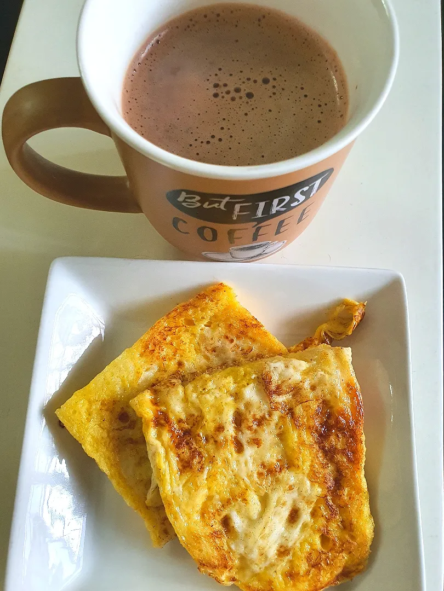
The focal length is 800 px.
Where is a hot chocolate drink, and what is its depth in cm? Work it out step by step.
Pixel: (235, 87)
Endpoints: (124, 85), (346, 88)
Apparent size = sqrt((346 - 124)^2 + (88 - 85)^2) = 222 px
True size ≈ 7.8 cm
Distance from the camera = focal length * true size / apparent size = 800 * 7.8 / 222 = 28.1 cm
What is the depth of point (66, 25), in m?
0.374
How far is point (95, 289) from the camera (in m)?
0.307
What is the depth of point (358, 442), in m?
0.282
